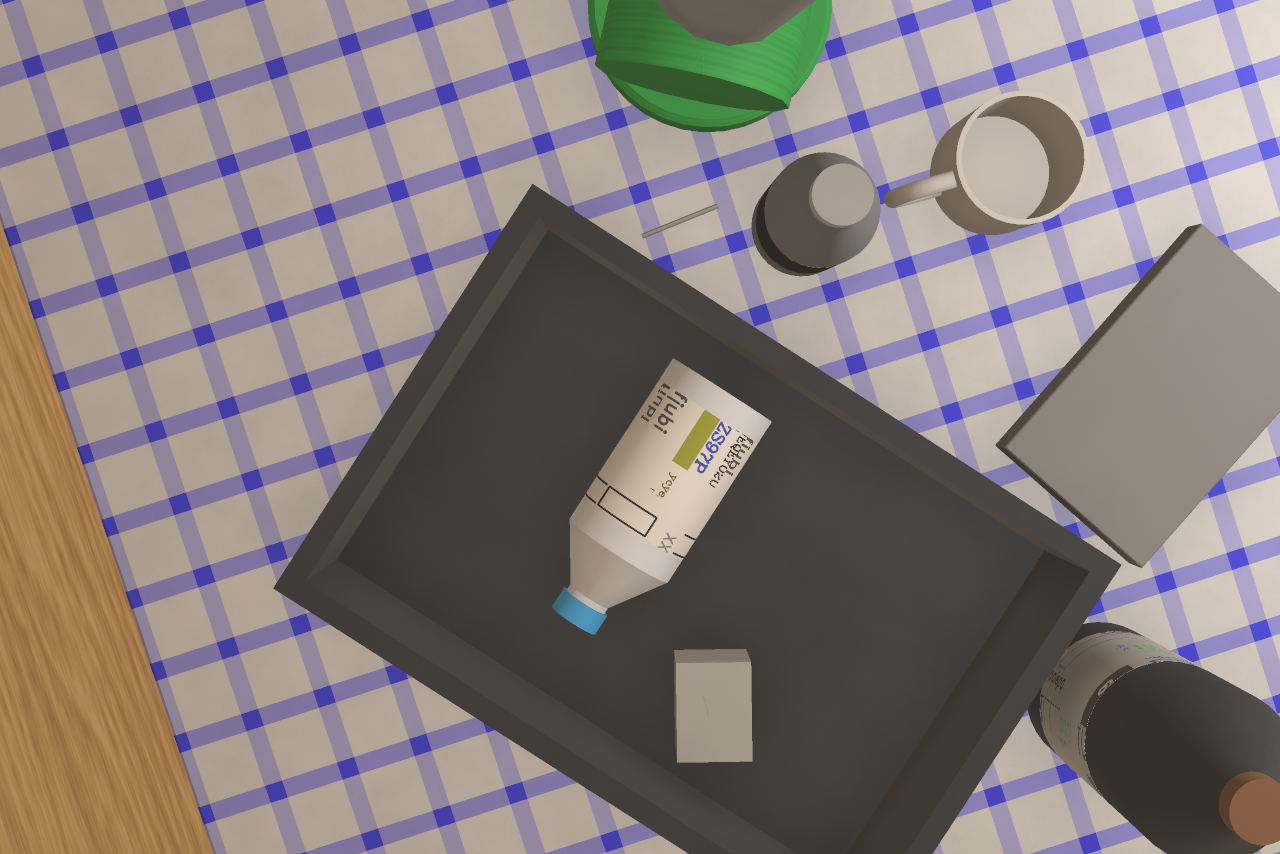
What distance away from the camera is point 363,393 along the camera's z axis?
1.191 m

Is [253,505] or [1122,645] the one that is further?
[253,505]

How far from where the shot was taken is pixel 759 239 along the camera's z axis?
1.144 meters

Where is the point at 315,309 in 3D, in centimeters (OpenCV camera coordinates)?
(-19.4, -7.0, 119.0)

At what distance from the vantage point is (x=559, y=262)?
1.186 meters

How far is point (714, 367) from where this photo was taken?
118.9cm

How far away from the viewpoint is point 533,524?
3.910 feet

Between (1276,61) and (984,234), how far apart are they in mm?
203

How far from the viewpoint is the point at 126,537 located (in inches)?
47.00

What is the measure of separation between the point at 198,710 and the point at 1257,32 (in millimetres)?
755

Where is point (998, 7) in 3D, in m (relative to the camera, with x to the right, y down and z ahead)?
(0.214, -0.251, 1.186)

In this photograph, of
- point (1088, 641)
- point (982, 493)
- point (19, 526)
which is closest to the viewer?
point (982, 493)

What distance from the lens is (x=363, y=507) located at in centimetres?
114.3

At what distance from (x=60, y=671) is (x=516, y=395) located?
1035 mm

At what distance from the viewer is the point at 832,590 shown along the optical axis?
119.4 centimetres

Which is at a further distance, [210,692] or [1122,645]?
[210,692]

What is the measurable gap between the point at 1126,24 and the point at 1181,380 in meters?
0.216

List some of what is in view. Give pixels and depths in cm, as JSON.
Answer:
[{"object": "block", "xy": [713, 705], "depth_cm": 114.4}, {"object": "box", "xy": [1158, 397], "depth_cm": 116.2}]
